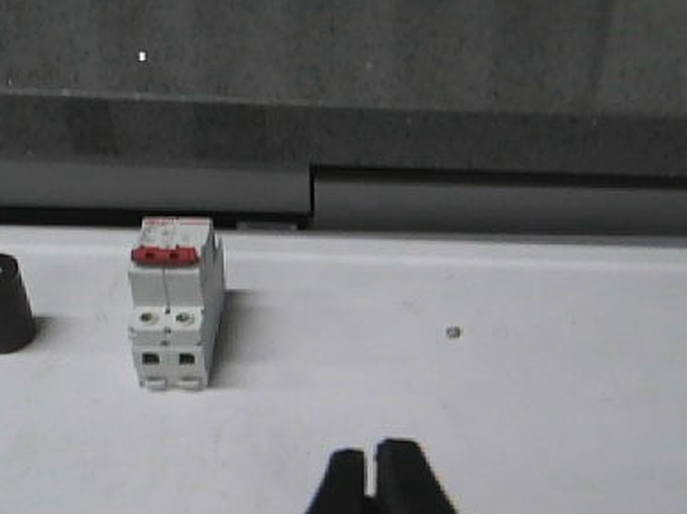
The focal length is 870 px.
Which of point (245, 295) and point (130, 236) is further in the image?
point (130, 236)

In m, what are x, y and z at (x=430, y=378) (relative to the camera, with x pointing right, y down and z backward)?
(0.046, 0.064, -0.460)

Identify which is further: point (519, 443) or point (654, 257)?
point (654, 257)

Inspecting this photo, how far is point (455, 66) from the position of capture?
53.4 centimetres

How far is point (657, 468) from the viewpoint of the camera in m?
0.41

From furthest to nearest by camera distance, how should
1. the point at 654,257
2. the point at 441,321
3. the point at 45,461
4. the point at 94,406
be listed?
the point at 654,257 → the point at 441,321 → the point at 94,406 → the point at 45,461

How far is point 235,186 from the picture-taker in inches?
21.55

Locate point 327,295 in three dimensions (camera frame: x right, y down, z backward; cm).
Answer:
(-0.9, 2.3, -51.5)

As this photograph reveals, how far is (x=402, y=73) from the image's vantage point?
52.4 cm

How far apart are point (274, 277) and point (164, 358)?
0.11 m

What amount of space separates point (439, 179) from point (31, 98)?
243mm

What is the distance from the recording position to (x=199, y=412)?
44.2 centimetres

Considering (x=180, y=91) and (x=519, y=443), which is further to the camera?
(x=180, y=91)

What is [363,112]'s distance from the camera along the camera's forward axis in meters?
0.49

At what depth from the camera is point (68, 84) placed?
506mm

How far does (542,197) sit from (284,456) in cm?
24.1

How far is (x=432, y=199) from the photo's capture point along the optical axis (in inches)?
21.74

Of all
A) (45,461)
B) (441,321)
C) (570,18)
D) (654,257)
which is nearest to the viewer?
(45,461)

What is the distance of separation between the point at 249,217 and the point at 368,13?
0.16 m

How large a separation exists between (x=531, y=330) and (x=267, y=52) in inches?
9.23

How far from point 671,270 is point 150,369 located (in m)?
0.32

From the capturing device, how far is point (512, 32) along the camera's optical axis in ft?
1.88

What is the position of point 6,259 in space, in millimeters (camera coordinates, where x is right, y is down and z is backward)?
(-175, 2, -462)
